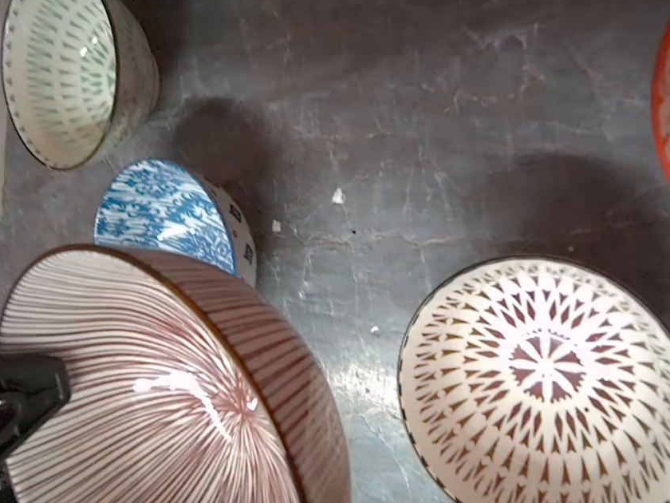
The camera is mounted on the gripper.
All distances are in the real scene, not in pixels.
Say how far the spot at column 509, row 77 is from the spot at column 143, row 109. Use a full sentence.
Measured point to point, the spot at column 509, row 77 and the spot at column 143, row 109 are 22.0cm apart.

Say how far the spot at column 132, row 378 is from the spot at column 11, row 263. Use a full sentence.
Measured point to point, the spot at column 132, row 378 and the spot at column 11, row 263 are 39.3cm apart.

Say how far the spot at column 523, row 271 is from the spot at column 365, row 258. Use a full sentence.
Measured point to point, the spot at column 523, row 271 and the spot at column 365, row 258 are 10.4cm apart.

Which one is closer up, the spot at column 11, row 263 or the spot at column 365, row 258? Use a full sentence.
Depth-wise, of the spot at column 11, row 263 and the spot at column 365, row 258, the nearer is the spot at column 365, row 258.

